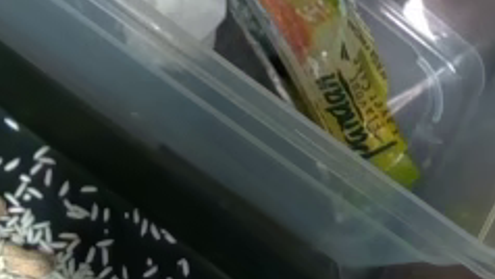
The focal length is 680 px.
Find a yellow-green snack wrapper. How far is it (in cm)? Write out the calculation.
Position in the image: (292, 9)
Endpoints: (271, 74), (367, 28)
Size in the image = √((367 - 271)² + (74 - 28)²) = 106 px
Actual size ≈ 4.5 cm
Depth = focal length · actual size / size in the image = 680 · 4.5 / 106 = 28.9 cm
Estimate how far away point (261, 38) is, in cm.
27.9
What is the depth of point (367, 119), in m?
0.280
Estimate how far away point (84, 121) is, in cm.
24.6
